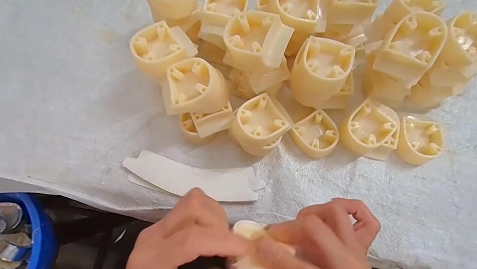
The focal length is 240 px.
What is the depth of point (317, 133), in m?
0.28
